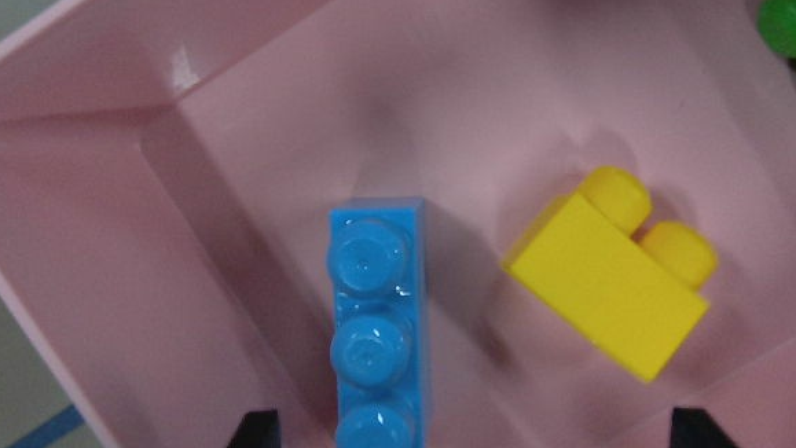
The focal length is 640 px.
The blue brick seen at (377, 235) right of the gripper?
no
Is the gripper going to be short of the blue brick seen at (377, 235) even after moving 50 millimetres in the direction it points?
yes
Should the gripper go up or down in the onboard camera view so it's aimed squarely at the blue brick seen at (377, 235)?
up
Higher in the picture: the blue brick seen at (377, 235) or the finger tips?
the blue brick seen at (377, 235)
